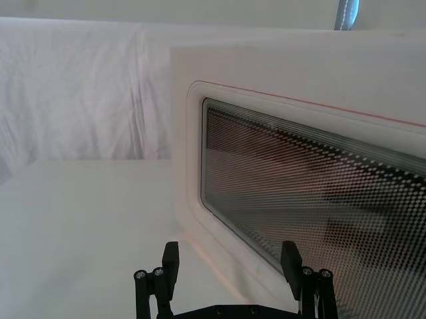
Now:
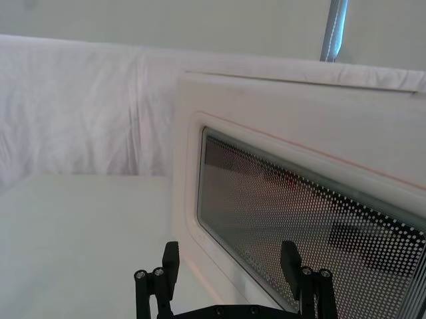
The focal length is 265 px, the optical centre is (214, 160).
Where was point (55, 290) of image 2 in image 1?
[54, 277]
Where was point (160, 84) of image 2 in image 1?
[161, 62]
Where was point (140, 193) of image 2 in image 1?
[145, 177]
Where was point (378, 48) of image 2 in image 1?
[399, 14]
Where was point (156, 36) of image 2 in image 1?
[158, 14]
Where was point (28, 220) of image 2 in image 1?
[30, 207]
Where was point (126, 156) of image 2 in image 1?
[131, 140]
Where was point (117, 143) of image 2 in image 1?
[121, 127]
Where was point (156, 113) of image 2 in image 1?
[159, 94]
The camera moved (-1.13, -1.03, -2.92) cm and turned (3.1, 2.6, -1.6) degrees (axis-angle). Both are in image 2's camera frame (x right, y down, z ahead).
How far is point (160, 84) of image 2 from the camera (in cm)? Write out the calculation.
Match in image 1: (161, 62)
Lens distortion: small
Corrected for the turn = (161, 62) rotated by (-3.1, -2.6, 1.6) degrees = (152, 76)
Disparity in x = 152 - 160 = -8 px, too small to triangulate
Depth by eye ≈ 65.1 cm
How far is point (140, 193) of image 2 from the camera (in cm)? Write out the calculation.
Match in image 1: (145, 177)
Lens distortion: small
Corrected for the turn = (145, 177) rotated by (-3.1, -2.6, 1.6) degrees = (131, 190)
Disparity in x = 131 - 140 = -9 px, too small to triangulate
Depth by eye ≈ 56.0 cm
